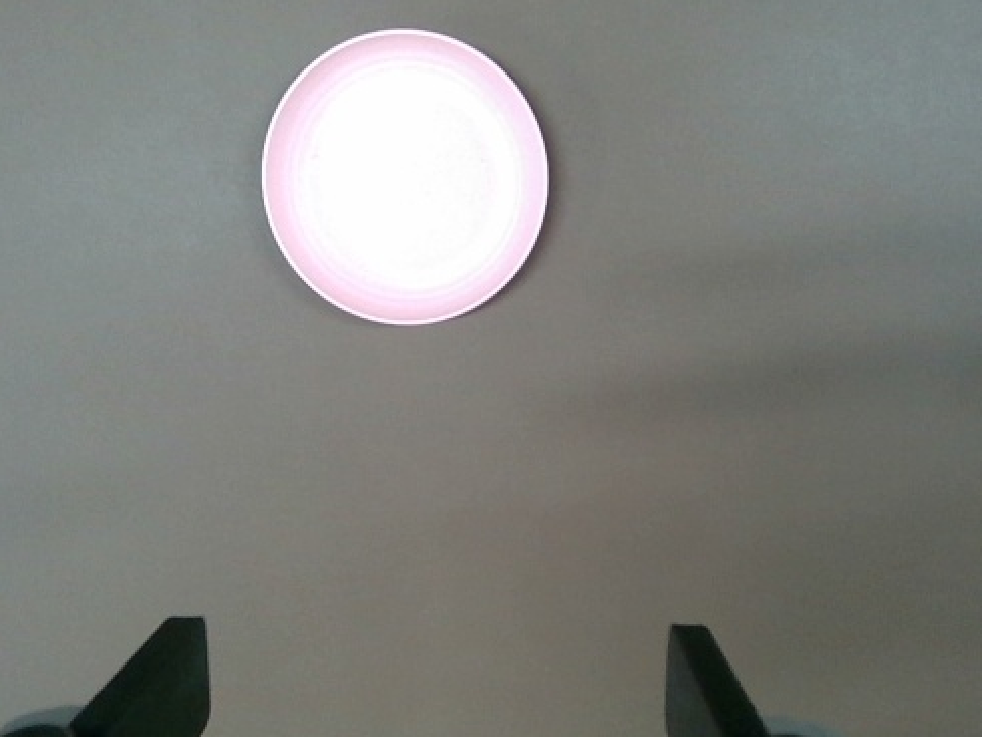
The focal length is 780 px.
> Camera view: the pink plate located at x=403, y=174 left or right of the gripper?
Left.
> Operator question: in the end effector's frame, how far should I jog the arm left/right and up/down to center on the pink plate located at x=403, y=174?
Left by 0.049 meters / up by 0.169 meters.
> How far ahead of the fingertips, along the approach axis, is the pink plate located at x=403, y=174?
0.402 meters.
